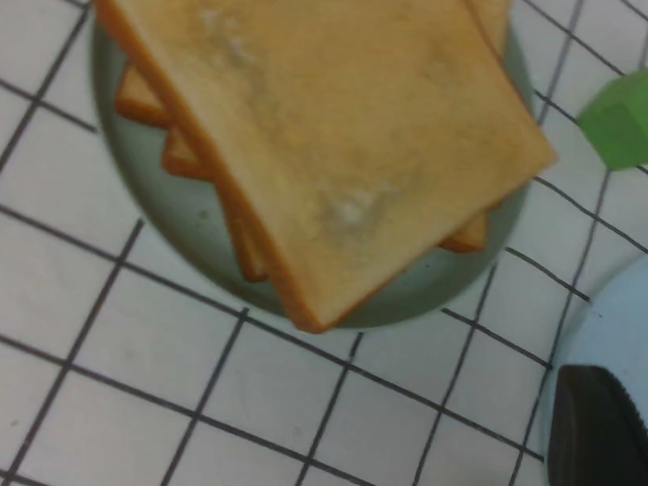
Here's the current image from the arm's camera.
The spot at x=642, y=150 lies at roughly 33.3 cm from the camera.
The distance from the camera to the spot at x=90, y=214 comes out to 25.9 cm.
The depth of the spot at x=587, y=423 is 9.5 cm.
distance from the spot at x=281, y=335 to the spot at x=587, y=423 is roughly 19.5 cm
Between the spot at x=512, y=439 and the spot at x=46, y=84, the object deeper in the scene is the spot at x=512, y=439.
